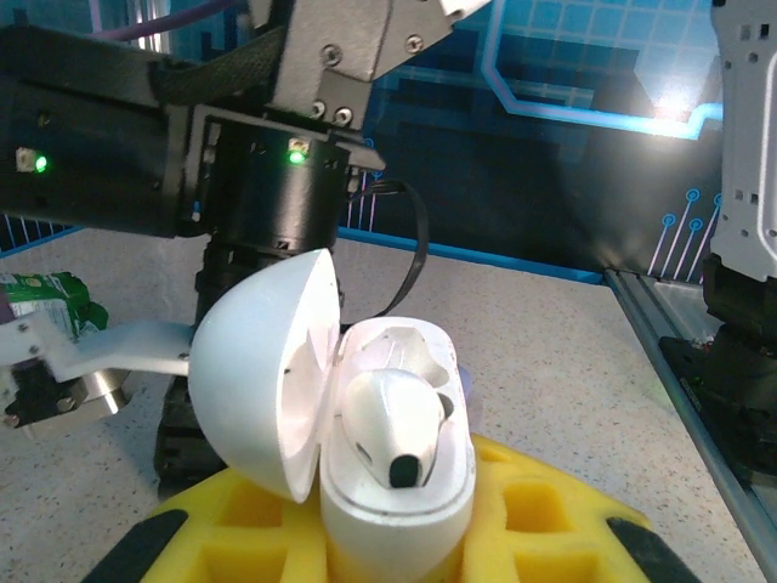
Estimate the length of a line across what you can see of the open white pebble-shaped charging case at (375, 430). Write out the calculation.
Actual size ≈ 4.7 cm
Edges: (219, 303), (470, 507)
Apparent size = √((470 - 219)² + (507 - 303)²) = 323 px
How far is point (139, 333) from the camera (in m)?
0.208
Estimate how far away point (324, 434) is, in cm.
6.7
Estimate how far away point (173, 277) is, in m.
0.524
